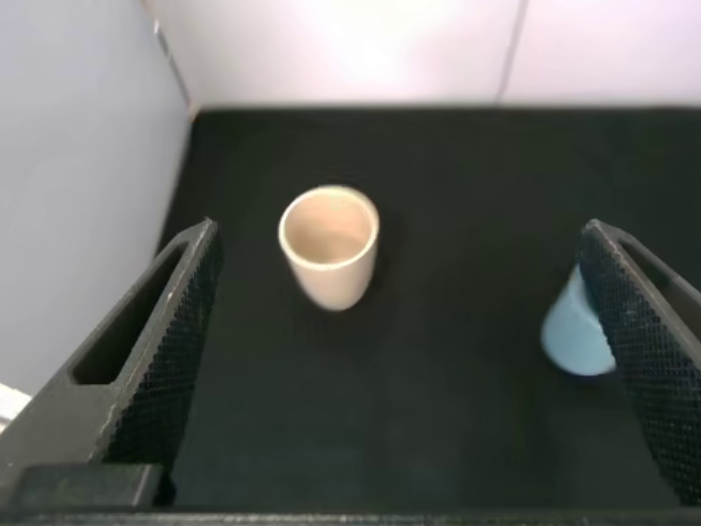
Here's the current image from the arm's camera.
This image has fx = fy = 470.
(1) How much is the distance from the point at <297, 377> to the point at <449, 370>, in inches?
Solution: That's roughly 5.2 inches.
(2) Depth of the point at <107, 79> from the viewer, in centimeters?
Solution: Close to 43.7 centimeters.
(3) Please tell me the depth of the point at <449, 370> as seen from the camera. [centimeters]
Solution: Roughly 40.9 centimeters.
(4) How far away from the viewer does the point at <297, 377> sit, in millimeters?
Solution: 415 millimeters from the camera.
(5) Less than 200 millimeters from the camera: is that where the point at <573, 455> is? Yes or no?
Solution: no
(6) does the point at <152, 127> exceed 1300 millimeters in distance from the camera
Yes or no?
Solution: no
